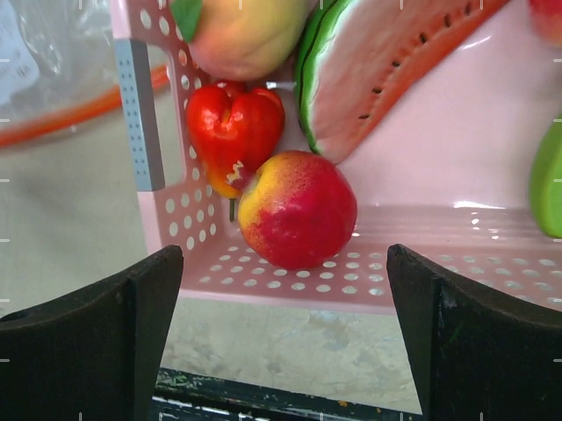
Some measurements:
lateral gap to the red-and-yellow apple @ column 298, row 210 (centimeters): 0.7 to the right
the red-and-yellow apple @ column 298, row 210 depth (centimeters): 18.5
